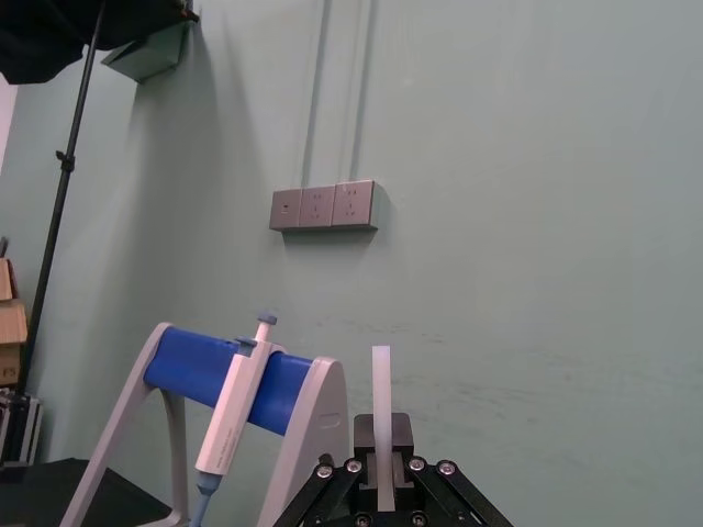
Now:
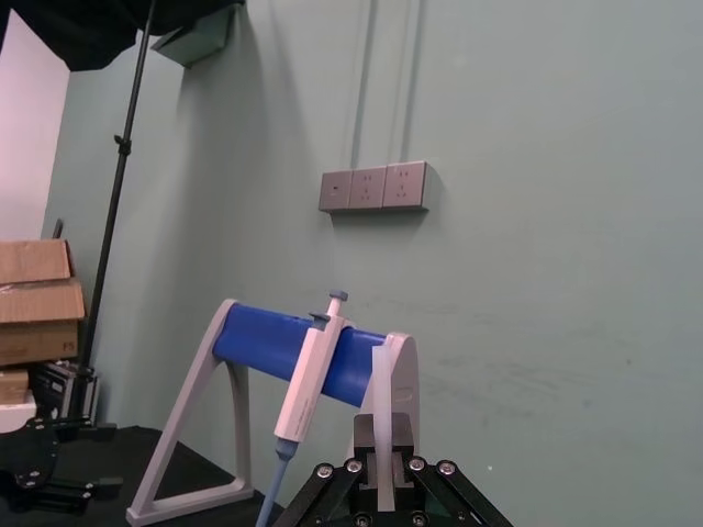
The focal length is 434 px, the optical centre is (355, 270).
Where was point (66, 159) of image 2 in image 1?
[12, 174]
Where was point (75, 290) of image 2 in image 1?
[17, 312]
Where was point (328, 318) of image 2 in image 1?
[255, 344]
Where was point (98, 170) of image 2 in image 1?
[46, 186]
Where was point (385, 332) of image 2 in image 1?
[335, 352]
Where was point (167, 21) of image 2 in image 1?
[116, 35]
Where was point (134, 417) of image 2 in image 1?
[78, 448]
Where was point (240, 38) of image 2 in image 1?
[193, 56]
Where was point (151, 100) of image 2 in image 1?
[102, 115]
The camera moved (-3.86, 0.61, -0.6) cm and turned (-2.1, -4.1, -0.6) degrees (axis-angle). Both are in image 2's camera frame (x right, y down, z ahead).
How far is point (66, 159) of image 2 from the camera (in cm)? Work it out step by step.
Match in image 1: (12, 174)
Lens distortion: small
Without the rotation = (12, 174) rotated by (2.1, 4.1, 0.6) degrees = (58, 159)
Disparity in x = 58 − 66 = -8 px, too small to triangulate
Depth ≈ 223.5 cm
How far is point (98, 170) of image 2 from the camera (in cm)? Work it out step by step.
Match in image 1: (46, 186)
Lens distortion: small
Without the rotation = (46, 186) rotated by (2.1, 4.1, 0.6) degrees = (89, 171)
Disparity in x = 89 − 98 = -9 px, too small to triangulate
Depth ≈ 193.4 cm
